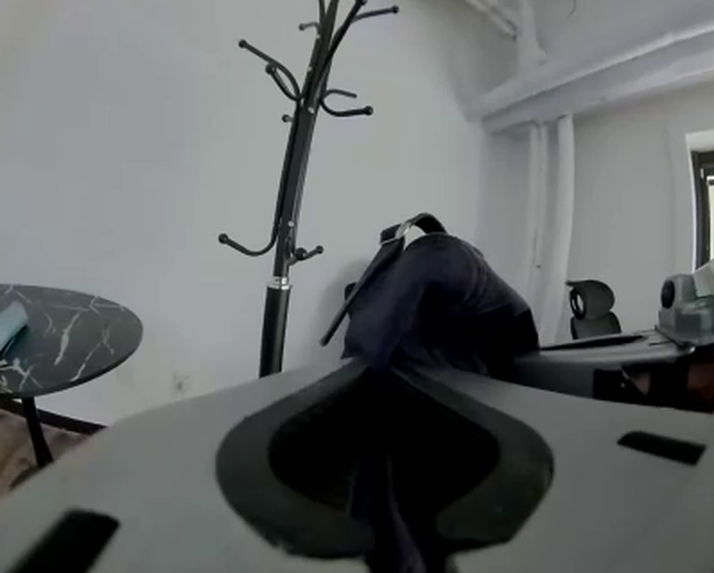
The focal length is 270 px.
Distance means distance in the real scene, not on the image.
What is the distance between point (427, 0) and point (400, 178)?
131.9 cm

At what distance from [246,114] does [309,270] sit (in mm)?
757

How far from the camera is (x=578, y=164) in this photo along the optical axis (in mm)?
1151

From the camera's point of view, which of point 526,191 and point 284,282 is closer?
point 284,282

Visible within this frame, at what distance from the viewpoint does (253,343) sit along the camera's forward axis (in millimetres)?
1197

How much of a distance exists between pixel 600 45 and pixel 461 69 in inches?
35.67

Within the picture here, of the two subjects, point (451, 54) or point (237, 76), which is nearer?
point (237, 76)

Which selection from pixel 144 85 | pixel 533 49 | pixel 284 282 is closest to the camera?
pixel 284 282

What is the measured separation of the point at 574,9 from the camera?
31.83 inches

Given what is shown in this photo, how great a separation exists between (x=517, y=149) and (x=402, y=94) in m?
0.894

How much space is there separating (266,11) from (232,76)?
0.423 meters

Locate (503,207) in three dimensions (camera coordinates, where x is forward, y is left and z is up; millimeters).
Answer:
(1574, -962, 489)

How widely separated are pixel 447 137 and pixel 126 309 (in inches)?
68.89

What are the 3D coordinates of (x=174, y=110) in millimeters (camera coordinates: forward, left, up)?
(863, 784, 690)

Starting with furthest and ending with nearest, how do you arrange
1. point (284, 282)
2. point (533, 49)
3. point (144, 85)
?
1. point (533, 49)
2. point (144, 85)
3. point (284, 282)

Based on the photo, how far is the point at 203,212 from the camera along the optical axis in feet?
3.321

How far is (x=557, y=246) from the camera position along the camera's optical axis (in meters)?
1.221

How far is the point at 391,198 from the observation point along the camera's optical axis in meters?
1.322

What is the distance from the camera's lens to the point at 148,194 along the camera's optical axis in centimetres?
90.5

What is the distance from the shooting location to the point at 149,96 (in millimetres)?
802

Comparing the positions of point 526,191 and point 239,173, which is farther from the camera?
point 526,191

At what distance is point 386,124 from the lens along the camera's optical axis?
1226 millimetres

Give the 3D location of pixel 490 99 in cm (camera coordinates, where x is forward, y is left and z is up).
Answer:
(124.9, -80.3, 108.6)
